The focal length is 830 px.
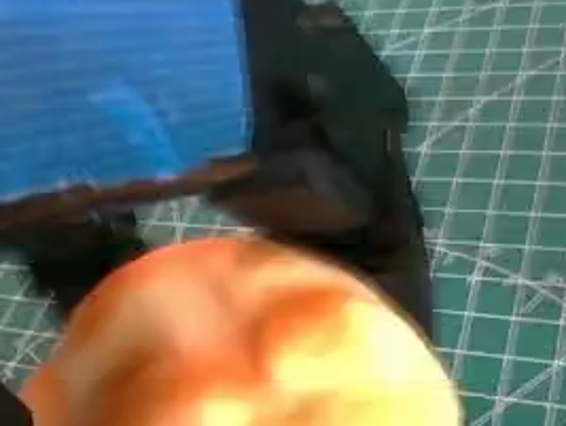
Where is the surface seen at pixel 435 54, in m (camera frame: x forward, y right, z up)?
(0.238, 0.042, 0.043)

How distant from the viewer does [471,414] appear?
6.35 inches

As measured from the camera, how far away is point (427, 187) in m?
0.20

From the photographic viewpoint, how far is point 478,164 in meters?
0.21

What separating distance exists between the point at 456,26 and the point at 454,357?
11.0cm

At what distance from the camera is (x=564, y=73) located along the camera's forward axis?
0.22 meters

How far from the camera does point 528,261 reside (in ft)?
0.60

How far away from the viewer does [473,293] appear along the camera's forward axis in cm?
18.0

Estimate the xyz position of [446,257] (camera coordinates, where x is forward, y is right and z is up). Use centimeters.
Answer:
(18.9, 3.6, -1.0)

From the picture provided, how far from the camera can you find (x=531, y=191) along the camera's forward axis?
19.6 centimetres

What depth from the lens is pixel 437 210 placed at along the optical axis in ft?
0.65

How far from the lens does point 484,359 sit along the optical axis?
0.553 ft

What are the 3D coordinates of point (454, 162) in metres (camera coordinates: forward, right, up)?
(0.208, 0.042, 0.012)
